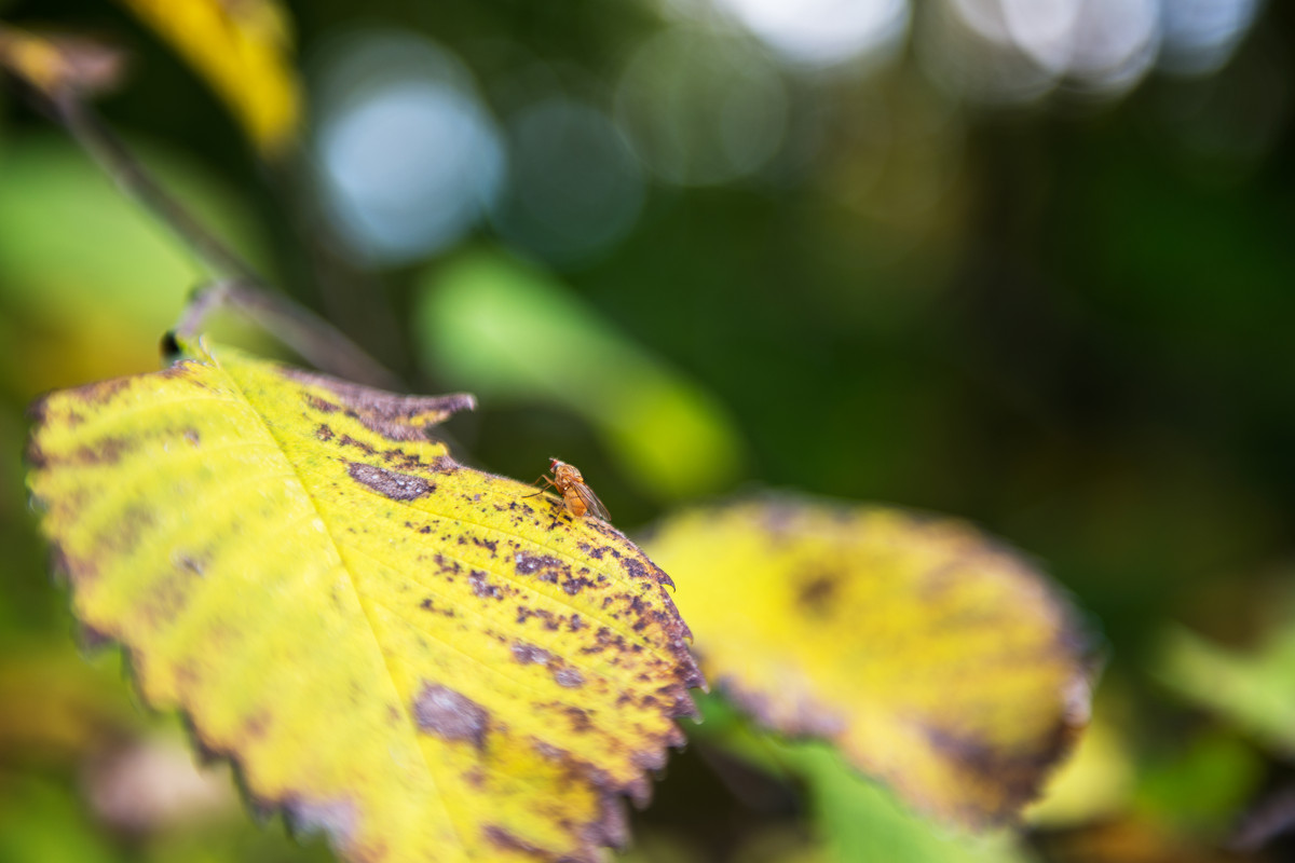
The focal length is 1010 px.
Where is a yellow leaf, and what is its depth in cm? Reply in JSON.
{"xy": [886, 643], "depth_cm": 8.4}
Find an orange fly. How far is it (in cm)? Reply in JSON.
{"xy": [575, 491], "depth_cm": 6.7}
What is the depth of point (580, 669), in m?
0.049
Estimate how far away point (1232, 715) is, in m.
0.096
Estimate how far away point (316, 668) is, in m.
0.045
